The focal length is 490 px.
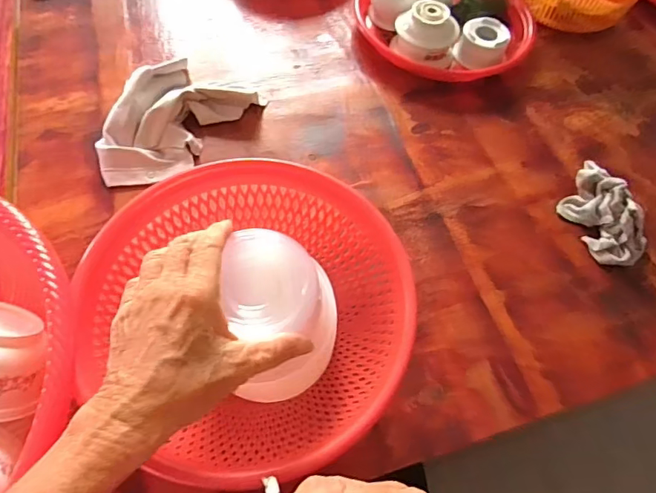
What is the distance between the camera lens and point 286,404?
0.428 metres

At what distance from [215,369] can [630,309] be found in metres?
0.430

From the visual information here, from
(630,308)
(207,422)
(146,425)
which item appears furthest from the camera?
(630,308)

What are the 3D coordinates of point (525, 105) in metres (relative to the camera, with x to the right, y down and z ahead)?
(0.259, -0.187, 0.625)

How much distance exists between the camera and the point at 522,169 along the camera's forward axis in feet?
1.881

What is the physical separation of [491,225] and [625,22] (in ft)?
1.542

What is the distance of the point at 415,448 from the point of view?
0.425 m

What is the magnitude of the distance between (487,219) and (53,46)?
59.2 centimetres

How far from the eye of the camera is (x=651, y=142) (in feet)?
2.018

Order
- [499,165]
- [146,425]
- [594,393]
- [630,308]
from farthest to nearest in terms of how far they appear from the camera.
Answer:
[499,165] → [630,308] → [594,393] → [146,425]

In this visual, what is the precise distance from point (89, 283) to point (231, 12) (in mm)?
477

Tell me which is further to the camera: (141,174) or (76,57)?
(76,57)

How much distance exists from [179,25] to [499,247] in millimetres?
514

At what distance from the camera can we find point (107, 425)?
250 millimetres

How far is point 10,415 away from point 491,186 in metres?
0.495

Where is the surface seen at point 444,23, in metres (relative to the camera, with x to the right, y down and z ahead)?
(0.151, -0.289, 0.610)

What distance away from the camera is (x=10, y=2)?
2.159 feet

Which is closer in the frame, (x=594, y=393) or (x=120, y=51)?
(x=594, y=393)

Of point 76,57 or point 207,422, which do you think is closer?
point 207,422

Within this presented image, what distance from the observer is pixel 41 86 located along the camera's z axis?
0.593 meters

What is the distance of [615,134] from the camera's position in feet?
1.987

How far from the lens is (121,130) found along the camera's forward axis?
52.8 cm

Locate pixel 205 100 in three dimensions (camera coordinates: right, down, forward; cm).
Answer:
(-14.4, -17.4, 56.9)
